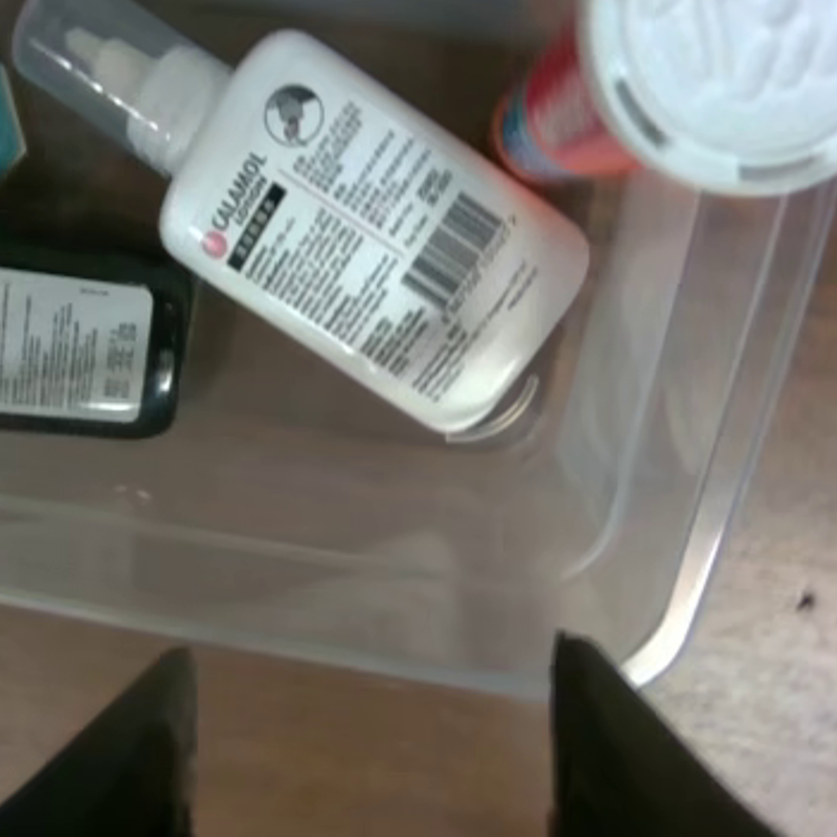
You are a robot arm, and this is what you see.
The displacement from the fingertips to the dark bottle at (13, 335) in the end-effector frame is 3 inches to the left, 0 inches up and 4 inches forward.
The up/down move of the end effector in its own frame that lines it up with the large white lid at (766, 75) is 3 inches up.
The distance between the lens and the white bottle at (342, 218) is 7 inches.
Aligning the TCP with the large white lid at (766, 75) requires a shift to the right.
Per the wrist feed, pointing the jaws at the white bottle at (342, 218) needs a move up.
